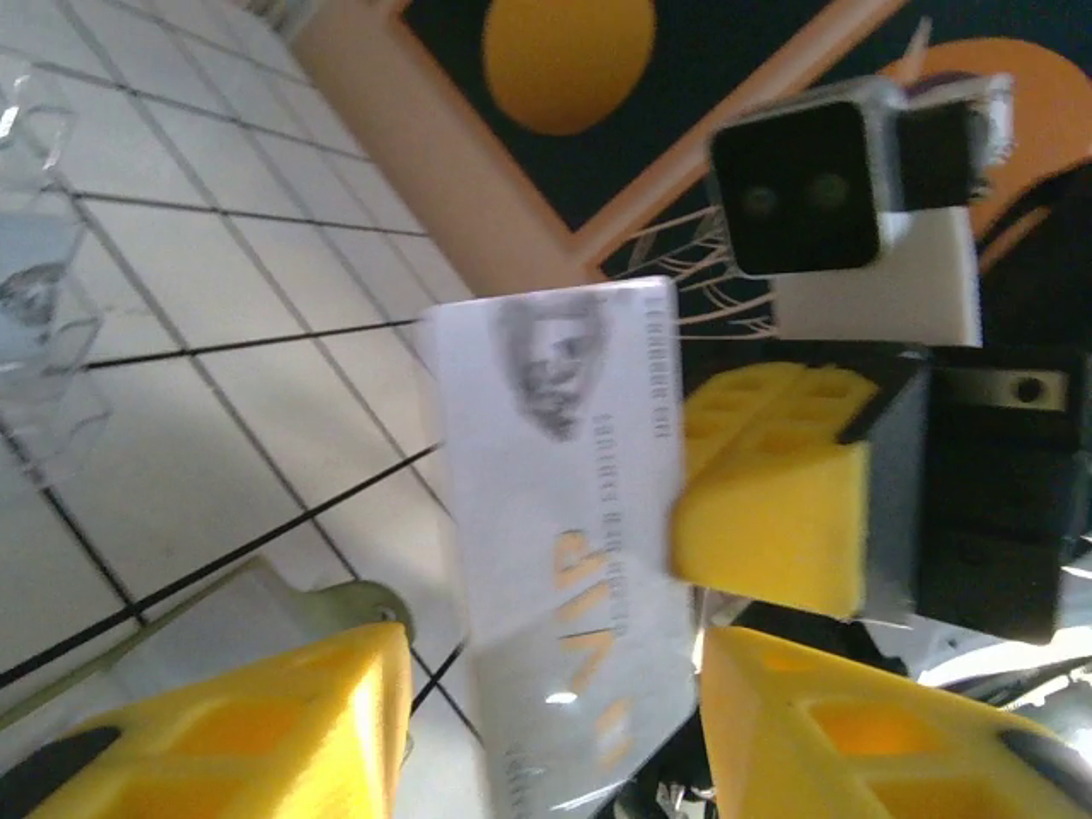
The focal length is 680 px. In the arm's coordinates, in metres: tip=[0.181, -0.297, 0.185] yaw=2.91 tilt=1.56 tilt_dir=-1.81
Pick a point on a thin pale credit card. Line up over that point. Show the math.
Thin pale credit card: at (558, 384)
Spot straight below the gripper: (485, 703)
Gap right in the image: about -0.022 m (measured parallel to the ground, though from here the point appears right of the landing spot)
Gap up in the image: about 0.024 m
Image right, in the arm's axes = (cos(yaw), sin(yaw)) = (cos(2.91), sin(2.91)) = (-0.973, 0.230)
Image up, in the arm's axes = (-sin(yaw), cos(yaw)) = (-0.230, -0.973)
Move = gap right * image right + gap up * image up = -0.022 * (-0.973, 0.230) + 0.024 * (-0.230, -0.973) = (0.016, -0.028) m
New position = tip + move = (0.181, -0.297) + (0.016, -0.028) = (0.197, -0.325) m
Distance to move = sqrt(0.016^2 + (-0.028)^2) = 0.032 m
Lined up to begin with (within 0.02 m)? 0.032 >= 0.02, so no
